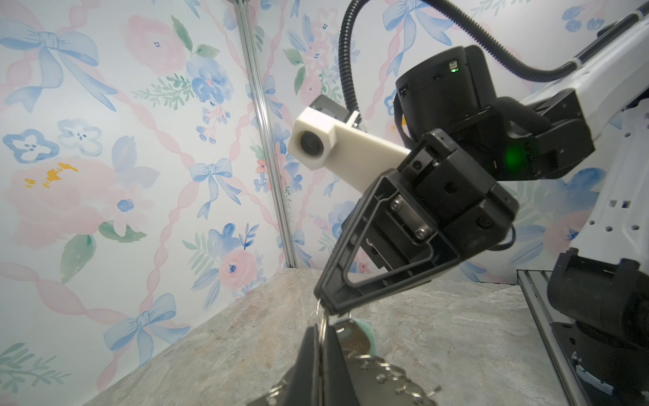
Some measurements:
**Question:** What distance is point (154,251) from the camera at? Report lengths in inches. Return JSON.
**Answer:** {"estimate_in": 22.3}

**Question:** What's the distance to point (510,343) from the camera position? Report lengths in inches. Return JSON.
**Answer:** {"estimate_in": 14.4}

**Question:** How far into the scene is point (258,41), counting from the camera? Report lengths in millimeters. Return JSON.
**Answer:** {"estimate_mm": 829}

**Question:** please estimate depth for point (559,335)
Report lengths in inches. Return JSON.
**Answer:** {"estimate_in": 13.9}

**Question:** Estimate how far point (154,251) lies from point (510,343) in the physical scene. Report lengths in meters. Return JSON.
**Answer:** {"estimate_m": 0.756}

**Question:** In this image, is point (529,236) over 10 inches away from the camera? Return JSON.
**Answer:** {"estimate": true}

